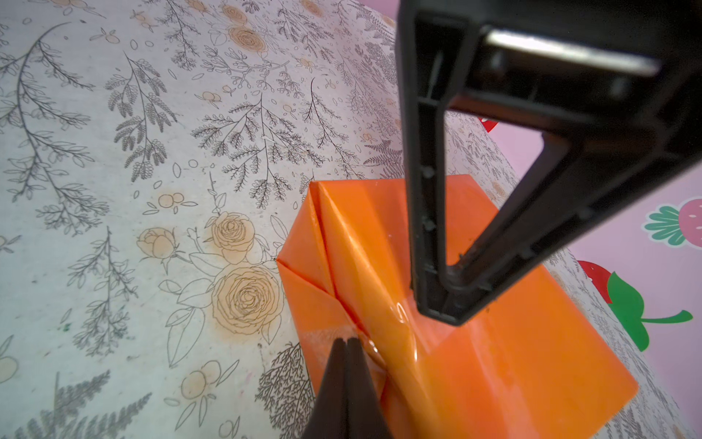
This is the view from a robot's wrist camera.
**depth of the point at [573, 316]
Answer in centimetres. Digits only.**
13.4

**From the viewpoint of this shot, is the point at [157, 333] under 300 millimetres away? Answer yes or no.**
yes

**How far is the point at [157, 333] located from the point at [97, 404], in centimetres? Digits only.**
2.9

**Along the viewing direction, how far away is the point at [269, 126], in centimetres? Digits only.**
22.3

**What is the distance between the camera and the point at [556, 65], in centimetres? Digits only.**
4.6

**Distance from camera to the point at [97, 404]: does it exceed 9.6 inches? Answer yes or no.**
no

